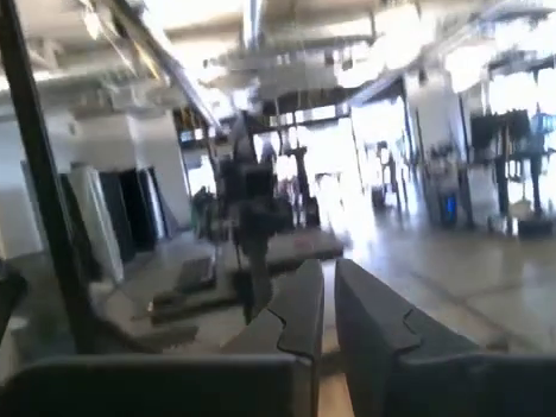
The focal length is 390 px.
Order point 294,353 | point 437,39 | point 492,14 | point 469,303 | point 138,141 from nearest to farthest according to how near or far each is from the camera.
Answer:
1. point 294,353
2. point 469,303
3. point 492,14
4. point 437,39
5. point 138,141

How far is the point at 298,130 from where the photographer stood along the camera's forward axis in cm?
537.7

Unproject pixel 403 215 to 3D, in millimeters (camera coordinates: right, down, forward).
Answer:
(1795, 103, 5448)

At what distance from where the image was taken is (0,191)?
460.7cm

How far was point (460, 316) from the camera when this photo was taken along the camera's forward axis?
8.654 ft

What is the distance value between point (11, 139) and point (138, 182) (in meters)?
1.499

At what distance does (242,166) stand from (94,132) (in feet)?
17.238

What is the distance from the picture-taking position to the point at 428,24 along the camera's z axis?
184.80 inches

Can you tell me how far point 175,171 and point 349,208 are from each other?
2513 millimetres

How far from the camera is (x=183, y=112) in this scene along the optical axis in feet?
17.743

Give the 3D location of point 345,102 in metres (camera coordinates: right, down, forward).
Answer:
(0.943, -1.476, 5.360)

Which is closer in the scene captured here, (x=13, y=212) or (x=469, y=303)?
(x=469, y=303)

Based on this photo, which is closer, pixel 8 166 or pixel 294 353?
pixel 294 353

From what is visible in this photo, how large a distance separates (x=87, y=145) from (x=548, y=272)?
5.385 meters

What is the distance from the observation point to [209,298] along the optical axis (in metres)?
1.259

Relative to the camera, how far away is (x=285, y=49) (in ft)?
16.170

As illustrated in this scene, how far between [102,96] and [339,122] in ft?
10.460

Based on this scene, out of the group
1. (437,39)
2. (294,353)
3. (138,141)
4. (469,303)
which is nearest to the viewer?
(294,353)

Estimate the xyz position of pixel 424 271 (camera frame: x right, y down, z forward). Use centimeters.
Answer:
(138.9, 59.6, 359.0)

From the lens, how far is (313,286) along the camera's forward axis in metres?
0.084

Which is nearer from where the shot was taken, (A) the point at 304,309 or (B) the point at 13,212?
(A) the point at 304,309

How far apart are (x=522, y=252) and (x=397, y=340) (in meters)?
4.232

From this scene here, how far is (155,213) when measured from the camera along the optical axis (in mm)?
5341
